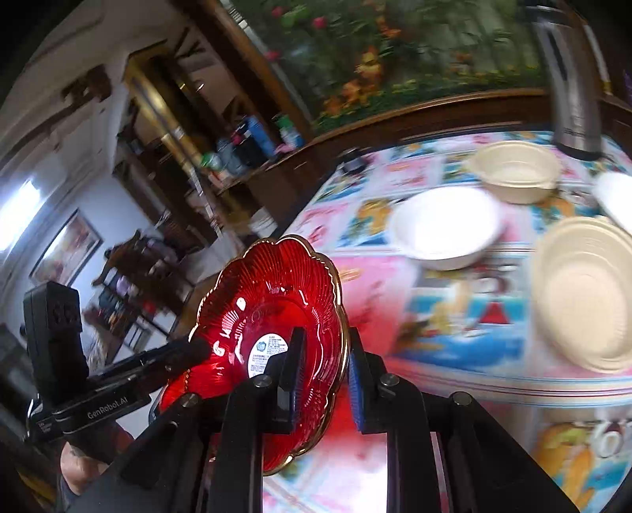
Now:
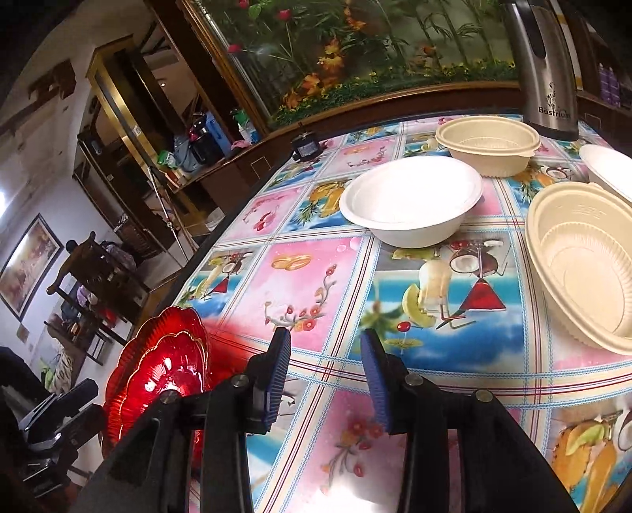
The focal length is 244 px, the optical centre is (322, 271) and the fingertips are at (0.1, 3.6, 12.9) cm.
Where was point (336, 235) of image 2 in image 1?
[381, 253]
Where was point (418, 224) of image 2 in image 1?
[450, 254]
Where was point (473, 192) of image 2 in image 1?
[494, 227]
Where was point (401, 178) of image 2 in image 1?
[438, 207]
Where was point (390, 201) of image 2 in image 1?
[428, 229]
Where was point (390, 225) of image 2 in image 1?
[428, 255]
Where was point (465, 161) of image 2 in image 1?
[492, 191]
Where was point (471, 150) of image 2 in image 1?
[498, 182]
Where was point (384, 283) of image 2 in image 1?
[419, 297]
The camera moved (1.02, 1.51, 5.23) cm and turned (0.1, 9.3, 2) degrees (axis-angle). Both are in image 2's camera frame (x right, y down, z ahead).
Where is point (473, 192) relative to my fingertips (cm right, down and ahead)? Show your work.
Match in image 1: (494, 227)
Lens distortion: too large to triangulate
Depth by eye ≈ 15.7 cm
Right of the camera ≈ 11.8 cm
Down from the camera ≈ -6.2 cm
From the fingertips = (right, down, depth) − fingertips = (11.8, -6.2, 15.7) − (0.1, 3.6, 12.9) = (11.7, -9.8, 2.8) cm
Between the fingers? no
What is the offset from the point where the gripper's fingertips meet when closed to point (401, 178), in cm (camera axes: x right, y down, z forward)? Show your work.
Match in image 1: (438, 207)
Lens distortion: significant, but it mostly cancels in the depth
With the camera's turn undone = (438, 207) rotated by (-0.1, -9.3, -2) degrees = (390, 208)
Disparity in y = 208 − 178 = 30 px
Pixels from centre = 208 − 271 = -63 px
Depth = (focal length × move down − pixels from centre × move ahead) ÷ disparity = (244 × 1.51 − (-63) × 5.23) ÷ 30 = (368.44 − (-329.49)) ÷ 30 = 697.93 ÷ 30 = 23.3 cm
Right of the camera ≈ 8.2 cm
Down from the camera ≈ -9.7 cm
From the fingertips = (right, down, depth) − fingertips = (8.2, -9.7, 23.3) − (0.1, 3.6, 12.9) = (8.1, -13.3, 10.4) cm
Between the fingers? no
